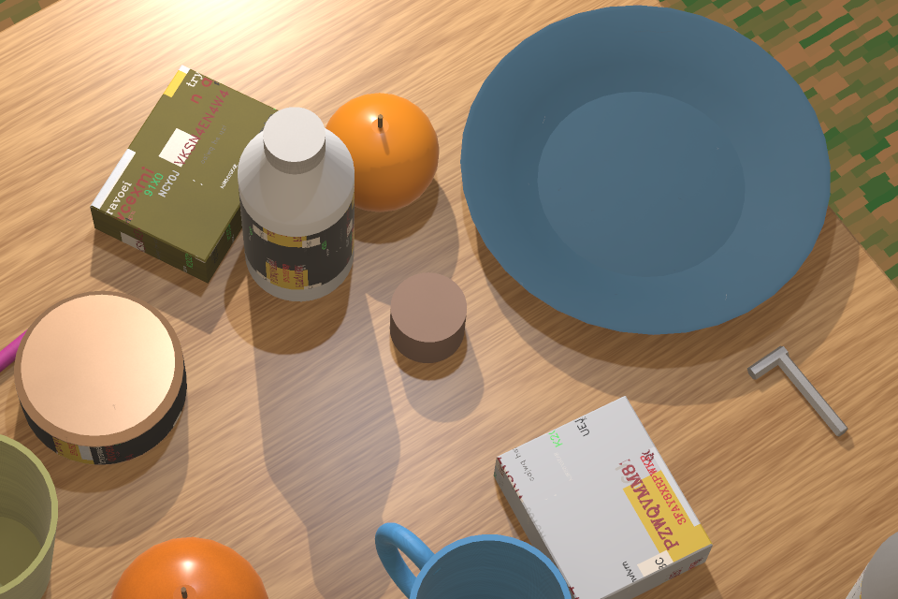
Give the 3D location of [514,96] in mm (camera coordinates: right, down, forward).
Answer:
(36, -110, 1271)

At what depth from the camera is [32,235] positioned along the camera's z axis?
1.24 meters

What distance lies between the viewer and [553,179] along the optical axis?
4.153ft

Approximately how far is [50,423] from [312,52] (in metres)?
0.27

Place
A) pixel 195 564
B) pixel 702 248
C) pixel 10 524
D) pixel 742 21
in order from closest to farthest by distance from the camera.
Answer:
pixel 195 564, pixel 10 524, pixel 702 248, pixel 742 21

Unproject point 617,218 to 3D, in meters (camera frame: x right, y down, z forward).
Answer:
(0.091, -0.043, 1.257)

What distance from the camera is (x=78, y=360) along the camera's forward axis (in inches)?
46.37

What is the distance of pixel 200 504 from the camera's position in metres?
1.19

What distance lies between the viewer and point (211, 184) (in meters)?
1.23

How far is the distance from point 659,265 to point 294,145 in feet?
0.75

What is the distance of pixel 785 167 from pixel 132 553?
15.89 inches

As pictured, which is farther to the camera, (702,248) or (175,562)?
(702,248)

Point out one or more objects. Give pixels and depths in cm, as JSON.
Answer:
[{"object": "box", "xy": [183, 175], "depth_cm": 123.2}, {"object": "can", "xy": [101, 377], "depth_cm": 117.4}]

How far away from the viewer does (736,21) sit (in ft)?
6.80

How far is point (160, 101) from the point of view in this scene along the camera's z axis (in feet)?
4.10

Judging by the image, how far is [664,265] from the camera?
1247mm

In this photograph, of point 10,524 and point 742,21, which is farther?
point 742,21
